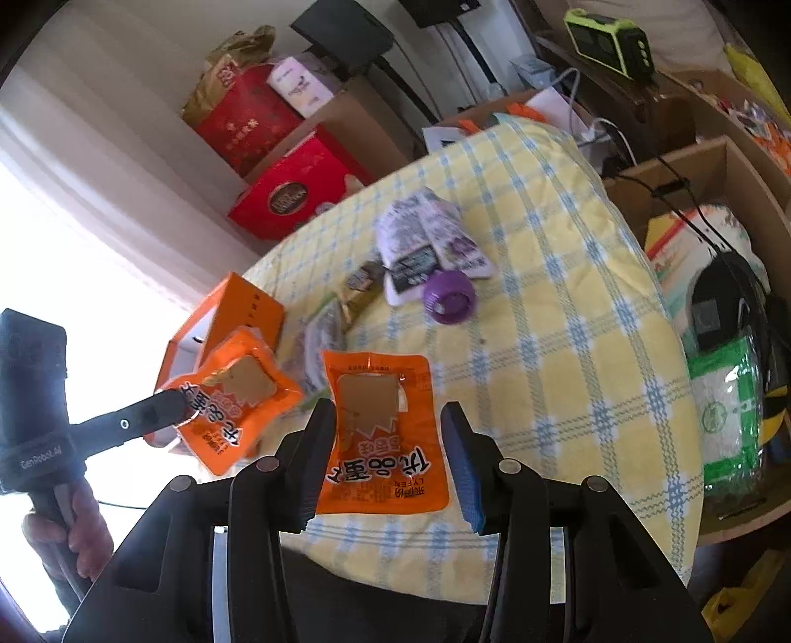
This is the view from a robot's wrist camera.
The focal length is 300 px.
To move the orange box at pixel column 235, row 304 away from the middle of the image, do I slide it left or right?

left

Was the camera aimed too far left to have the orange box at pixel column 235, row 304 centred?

no

